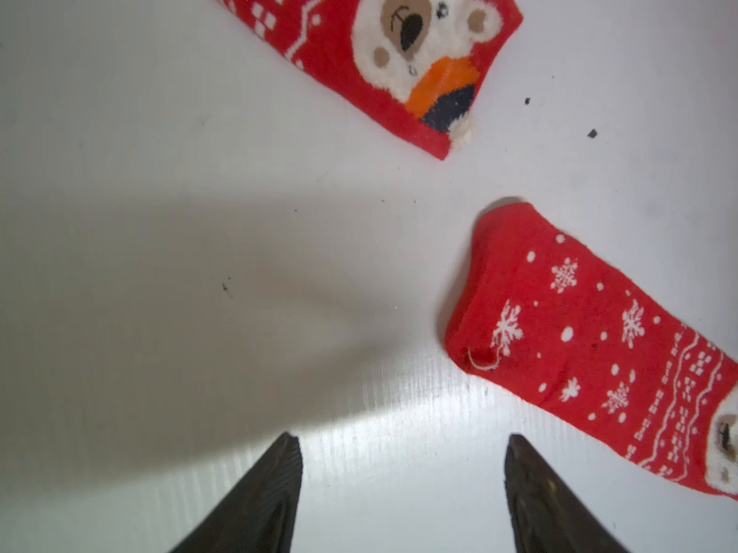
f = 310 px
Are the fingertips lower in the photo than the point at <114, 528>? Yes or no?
no

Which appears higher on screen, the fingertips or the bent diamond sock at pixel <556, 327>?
the bent diamond sock at pixel <556, 327>

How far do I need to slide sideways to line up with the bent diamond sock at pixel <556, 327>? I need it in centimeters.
right: 7.8 centimeters

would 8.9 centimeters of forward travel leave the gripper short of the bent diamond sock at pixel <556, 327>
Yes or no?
no

